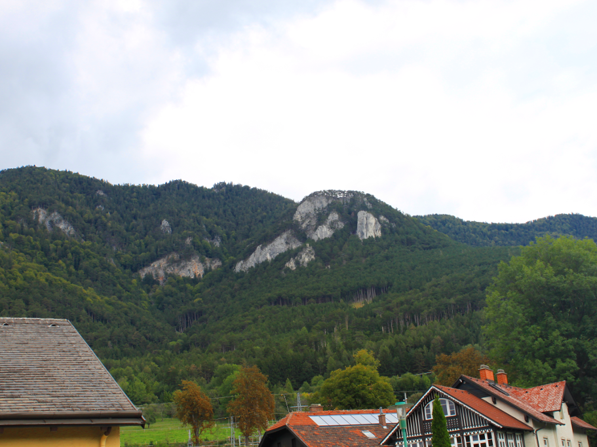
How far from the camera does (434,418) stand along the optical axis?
24318 mm

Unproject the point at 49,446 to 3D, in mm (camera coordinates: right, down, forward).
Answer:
(-5292, 4747, 11188)

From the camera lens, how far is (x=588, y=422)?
41.1 meters

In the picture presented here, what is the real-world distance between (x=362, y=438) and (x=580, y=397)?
21.8m

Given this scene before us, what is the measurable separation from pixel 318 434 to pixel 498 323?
23306 millimetres

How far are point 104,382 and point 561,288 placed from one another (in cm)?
4384

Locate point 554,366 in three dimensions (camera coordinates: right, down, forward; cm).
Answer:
(2160, 1209, 4451)

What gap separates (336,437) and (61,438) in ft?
82.2

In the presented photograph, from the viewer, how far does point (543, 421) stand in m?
33.6

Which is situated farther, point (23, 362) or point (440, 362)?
point (440, 362)

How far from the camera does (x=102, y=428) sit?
11.5 m

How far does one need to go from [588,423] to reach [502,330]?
1017 centimetres

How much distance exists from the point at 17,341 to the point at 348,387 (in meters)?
59.8

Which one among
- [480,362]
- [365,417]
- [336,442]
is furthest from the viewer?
[480,362]

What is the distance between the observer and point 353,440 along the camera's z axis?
33701 millimetres

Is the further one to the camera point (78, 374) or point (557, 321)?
point (557, 321)

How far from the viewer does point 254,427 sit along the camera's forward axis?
62.1m

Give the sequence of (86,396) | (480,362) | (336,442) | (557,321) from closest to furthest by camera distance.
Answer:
(86,396) → (336,442) → (557,321) → (480,362)

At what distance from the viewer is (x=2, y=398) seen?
11083 millimetres

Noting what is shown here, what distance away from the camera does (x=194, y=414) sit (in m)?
63.0

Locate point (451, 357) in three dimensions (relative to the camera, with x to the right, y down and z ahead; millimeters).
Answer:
(21055, 18342, 72443)

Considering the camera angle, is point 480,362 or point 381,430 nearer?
point 381,430

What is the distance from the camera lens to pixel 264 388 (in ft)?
205
